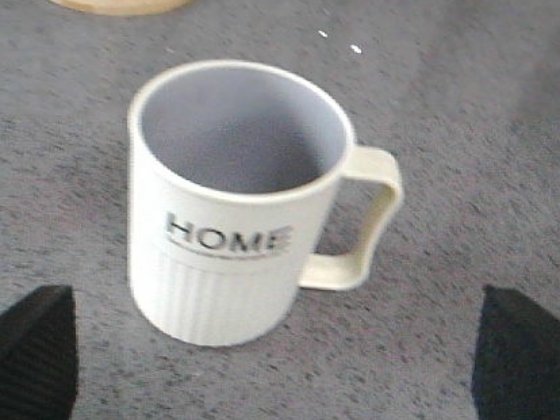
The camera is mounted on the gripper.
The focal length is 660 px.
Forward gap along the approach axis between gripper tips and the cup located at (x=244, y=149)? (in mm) 190 mm or so.
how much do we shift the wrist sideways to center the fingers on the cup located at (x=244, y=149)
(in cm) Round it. Maybe 2 cm left.
